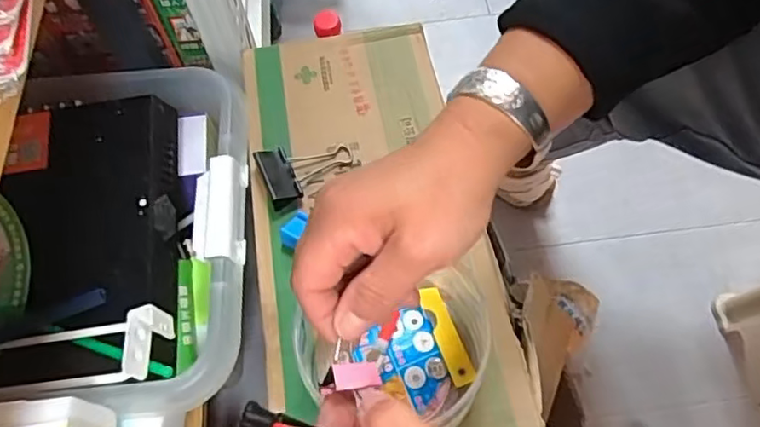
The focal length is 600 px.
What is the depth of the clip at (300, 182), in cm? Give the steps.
Edge pixels: (264, 186), (354, 153)
True size ≈ 8.3 cm
Apparent size = √((354 − 264)² + (186 − 153)²) = 96 px
Depth = focal length × true size ÷ apparent size = 600 × 8.3 ÷ 96 = 51.9 cm
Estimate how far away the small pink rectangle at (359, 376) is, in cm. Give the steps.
Edge pixels: (332, 377), (380, 373)
True size ≈ 2.2 cm
Apparent size = √((380 − 332)² + (377 − 373)²) = 48 px
Depth = focal length × true size ÷ apparent size = 600 × 2.2 ÷ 48 = 27.5 cm
